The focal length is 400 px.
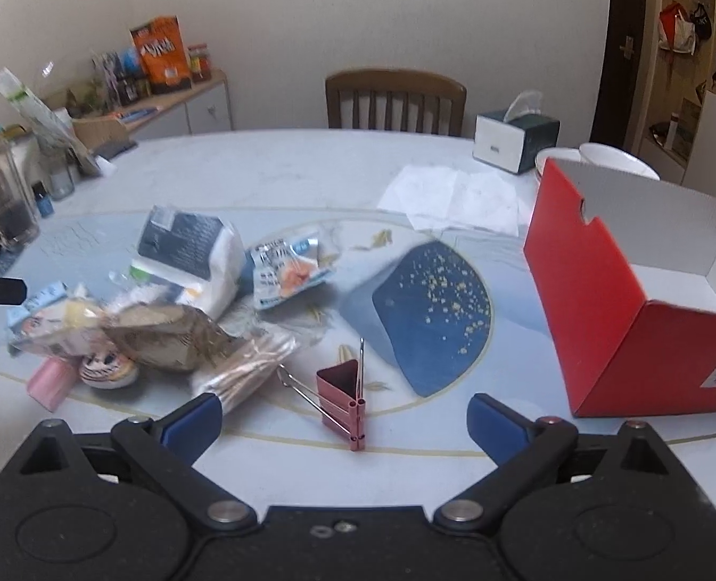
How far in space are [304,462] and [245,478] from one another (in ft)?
0.125

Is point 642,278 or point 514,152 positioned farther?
point 514,152

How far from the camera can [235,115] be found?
1.300 meters

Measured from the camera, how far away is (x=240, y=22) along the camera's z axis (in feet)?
3.513

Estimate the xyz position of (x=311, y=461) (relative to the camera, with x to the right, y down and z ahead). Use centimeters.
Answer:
(-2.8, 10.4, 22.6)

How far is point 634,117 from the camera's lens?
2.331 metres

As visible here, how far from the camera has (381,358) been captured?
11.40 inches

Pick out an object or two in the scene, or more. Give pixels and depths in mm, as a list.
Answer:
- table [302, 165]: 568 mm

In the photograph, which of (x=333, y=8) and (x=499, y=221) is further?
(x=333, y=8)

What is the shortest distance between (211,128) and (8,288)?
1117mm

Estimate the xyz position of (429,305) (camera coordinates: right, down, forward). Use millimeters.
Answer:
(61, 12, 334)

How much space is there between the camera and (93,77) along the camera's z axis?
0.843 m

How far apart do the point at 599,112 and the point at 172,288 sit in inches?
127.48

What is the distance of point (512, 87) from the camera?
3.715 ft

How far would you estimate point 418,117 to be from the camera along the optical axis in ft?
4.008

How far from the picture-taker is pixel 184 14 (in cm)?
104.2

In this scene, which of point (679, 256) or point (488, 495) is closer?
point (488, 495)

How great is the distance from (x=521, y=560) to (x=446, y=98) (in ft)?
4.121
